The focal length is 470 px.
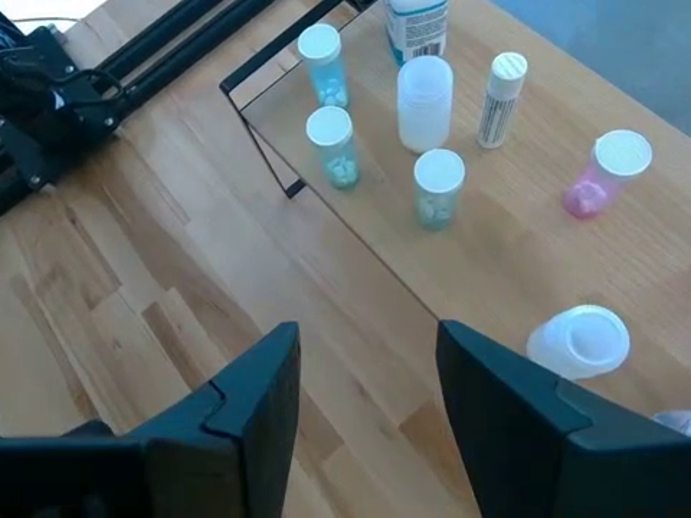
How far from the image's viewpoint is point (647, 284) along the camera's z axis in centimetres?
27.7

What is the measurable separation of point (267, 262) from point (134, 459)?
446 millimetres

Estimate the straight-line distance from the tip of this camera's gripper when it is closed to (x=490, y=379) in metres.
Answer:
0.035

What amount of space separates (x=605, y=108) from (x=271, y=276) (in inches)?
12.46

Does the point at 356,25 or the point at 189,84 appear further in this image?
the point at 189,84

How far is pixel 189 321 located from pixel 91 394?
0.122 meters

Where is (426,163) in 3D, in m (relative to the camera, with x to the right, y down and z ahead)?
(0.044, -0.052, 0.252)

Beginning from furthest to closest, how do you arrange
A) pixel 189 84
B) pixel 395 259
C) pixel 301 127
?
pixel 189 84, pixel 301 127, pixel 395 259

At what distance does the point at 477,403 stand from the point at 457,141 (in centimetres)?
26.6

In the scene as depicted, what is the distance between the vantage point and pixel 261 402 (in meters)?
0.066

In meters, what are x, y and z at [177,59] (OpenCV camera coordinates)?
(-0.205, -0.243, 0.558)

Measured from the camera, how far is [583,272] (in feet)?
0.933

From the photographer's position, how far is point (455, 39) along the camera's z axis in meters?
0.347

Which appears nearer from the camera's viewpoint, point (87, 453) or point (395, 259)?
point (87, 453)

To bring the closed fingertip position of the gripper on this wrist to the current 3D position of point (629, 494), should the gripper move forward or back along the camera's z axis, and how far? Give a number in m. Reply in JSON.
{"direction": "back", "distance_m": 0.060}

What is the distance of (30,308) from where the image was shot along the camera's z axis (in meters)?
0.497

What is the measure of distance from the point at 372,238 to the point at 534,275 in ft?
0.340

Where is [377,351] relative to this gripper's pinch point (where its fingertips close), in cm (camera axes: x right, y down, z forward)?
(2.2, 6.7, 32.3)

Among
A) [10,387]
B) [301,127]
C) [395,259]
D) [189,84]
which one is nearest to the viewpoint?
[395,259]

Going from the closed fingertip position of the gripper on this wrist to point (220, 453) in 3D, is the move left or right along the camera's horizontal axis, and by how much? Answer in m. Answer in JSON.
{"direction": "left", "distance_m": 0.021}

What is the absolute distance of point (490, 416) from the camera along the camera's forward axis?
0.080 m

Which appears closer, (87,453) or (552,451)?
(87,453)

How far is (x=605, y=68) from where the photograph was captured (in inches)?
55.86

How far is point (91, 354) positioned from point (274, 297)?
0.201m

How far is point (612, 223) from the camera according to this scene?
0.291 metres

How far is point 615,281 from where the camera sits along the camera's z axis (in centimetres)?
28.0

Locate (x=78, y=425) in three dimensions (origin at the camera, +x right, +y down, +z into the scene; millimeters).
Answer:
(-265, 165, 449)
